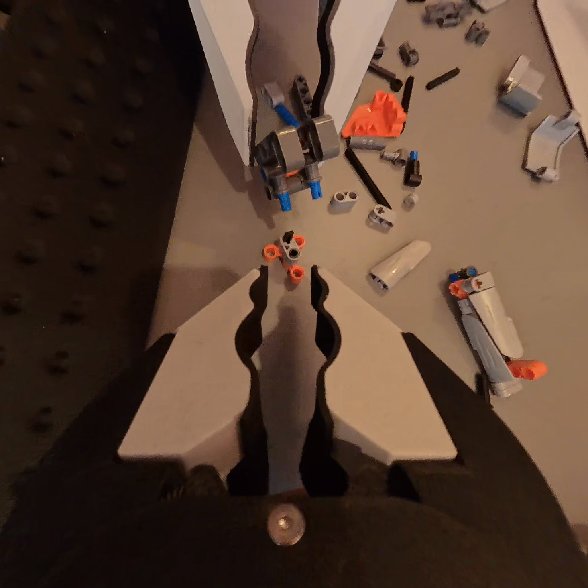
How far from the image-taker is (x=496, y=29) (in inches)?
10.29

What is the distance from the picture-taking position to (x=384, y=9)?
0.388ft

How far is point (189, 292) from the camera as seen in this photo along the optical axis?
0.541ft

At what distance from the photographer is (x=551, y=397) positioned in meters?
0.184

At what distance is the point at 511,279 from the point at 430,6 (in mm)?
208

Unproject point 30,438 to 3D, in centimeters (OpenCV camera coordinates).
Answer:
(-9.9, 5.5, 11.9)

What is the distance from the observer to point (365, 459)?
0.066m

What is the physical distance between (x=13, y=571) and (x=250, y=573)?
0.115 feet

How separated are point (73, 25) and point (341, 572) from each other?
0.824 ft

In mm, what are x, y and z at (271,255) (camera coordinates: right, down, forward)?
(-13, -21, 178)

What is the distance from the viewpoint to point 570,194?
228 millimetres

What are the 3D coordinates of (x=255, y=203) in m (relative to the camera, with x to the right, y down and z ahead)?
(-0.022, -0.051, 0.185)

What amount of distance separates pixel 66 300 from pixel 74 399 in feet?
0.134

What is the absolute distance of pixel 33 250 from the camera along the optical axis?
0.138m

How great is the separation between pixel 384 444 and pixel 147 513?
1.73 inches

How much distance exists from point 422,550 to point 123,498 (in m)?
0.049

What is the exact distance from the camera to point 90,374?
0.425 feet

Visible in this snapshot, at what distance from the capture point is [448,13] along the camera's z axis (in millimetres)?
246
